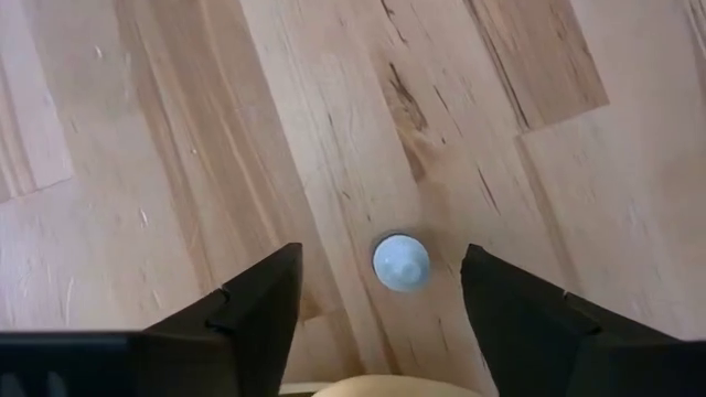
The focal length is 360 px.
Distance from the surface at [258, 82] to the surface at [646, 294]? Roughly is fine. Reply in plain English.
Between the surface at [646, 294] and the surface at [258, 82], the distance is 7 inches.
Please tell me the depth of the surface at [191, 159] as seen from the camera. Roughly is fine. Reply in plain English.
The surface at [191, 159] sits 6 inches from the camera.
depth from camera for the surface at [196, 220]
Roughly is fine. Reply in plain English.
Seen from the camera, the surface at [196, 220] lies at a depth of 6 inches.
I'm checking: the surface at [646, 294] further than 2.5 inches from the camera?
yes
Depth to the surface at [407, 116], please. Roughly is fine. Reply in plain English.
The estimated depth of the surface at [407, 116] from the camera is 6 inches.
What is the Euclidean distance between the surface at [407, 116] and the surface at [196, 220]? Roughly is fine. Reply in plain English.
The direct distance between the surface at [407, 116] and the surface at [196, 220] works out to 4 inches.
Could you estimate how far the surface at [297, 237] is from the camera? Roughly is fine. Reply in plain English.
Relative to the camera, the surface at [297, 237] sits at a depth of 6 inches.
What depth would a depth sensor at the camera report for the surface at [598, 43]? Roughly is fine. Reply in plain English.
In this image, the depth of the surface at [598, 43] is roughly 6 inches.
